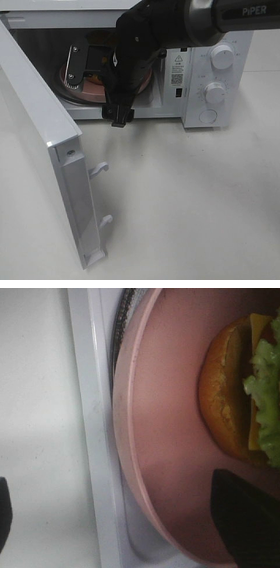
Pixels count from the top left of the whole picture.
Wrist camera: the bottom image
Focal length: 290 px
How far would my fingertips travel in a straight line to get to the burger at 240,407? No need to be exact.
11 cm
